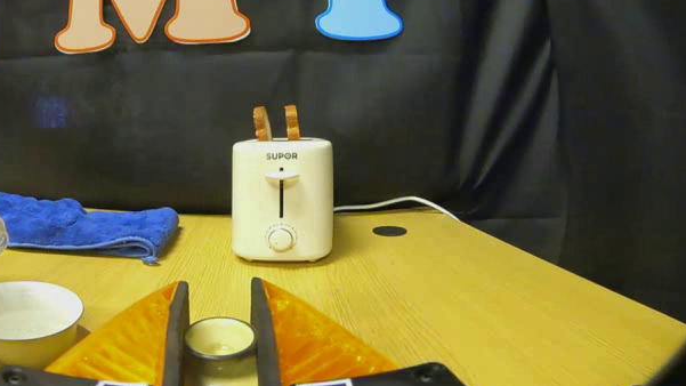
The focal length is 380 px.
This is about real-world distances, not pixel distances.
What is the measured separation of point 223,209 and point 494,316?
1.812 feet

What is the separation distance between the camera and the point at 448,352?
26.2 centimetres

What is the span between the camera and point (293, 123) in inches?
20.09

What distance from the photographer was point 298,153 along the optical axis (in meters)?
0.424

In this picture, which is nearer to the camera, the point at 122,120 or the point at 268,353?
the point at 268,353

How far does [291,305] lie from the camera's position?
130 mm

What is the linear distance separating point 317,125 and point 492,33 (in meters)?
0.413

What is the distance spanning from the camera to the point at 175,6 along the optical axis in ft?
1.764

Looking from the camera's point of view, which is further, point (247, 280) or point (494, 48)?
point (494, 48)

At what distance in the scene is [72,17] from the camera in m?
0.479

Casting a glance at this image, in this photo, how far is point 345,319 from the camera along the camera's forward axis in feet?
1.073

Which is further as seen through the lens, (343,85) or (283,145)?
(343,85)

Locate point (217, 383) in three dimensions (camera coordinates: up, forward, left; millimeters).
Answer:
(-72, 100, 33)

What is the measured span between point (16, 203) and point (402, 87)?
743 millimetres

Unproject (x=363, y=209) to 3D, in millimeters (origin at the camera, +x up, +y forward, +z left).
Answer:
(-38, 733, -42)

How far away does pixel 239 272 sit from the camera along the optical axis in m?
0.433

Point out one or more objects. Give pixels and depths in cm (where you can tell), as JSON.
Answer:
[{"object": "bench", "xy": [519, 326]}, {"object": "ceramic cup", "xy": [222, 376], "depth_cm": 10.3}]
